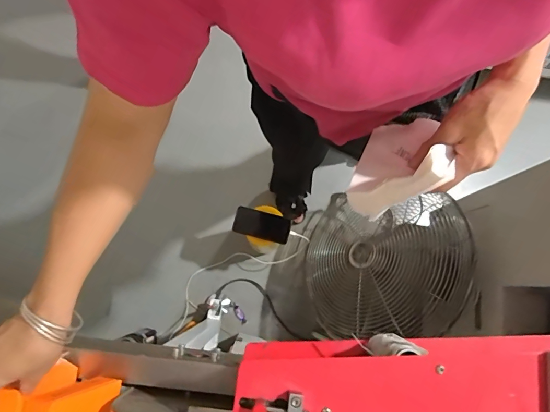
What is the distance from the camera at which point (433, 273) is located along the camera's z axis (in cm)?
88.7

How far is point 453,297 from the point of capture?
838 millimetres

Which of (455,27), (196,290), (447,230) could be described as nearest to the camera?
(455,27)

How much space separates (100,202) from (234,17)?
255 millimetres

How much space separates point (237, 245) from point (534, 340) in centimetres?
91.9

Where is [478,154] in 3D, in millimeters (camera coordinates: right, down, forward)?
(195, -49, 355)

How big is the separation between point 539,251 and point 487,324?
8.87 inches

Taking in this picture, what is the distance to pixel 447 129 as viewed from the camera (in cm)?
36.6

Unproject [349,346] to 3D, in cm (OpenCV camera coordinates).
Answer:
(10.2, 19.5, 50.6)

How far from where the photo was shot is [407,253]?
931 mm

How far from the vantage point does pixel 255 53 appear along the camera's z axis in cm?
22.9

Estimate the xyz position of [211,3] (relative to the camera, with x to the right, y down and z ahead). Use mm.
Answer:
(-33, -106, 188)

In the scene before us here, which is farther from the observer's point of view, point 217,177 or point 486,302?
point 217,177

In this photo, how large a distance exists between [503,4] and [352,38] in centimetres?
9.5

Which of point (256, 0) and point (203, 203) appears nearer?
point (256, 0)

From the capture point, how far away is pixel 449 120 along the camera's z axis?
0.364m

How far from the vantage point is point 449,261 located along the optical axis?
0.885 meters

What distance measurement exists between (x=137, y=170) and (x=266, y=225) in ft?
2.208

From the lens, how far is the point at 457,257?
0.880 m

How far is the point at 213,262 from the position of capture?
1.291 metres

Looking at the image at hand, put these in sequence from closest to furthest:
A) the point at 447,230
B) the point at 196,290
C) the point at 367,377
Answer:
the point at 367,377 → the point at 447,230 → the point at 196,290

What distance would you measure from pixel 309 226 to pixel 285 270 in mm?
188

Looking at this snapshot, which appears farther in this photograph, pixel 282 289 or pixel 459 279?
pixel 282 289
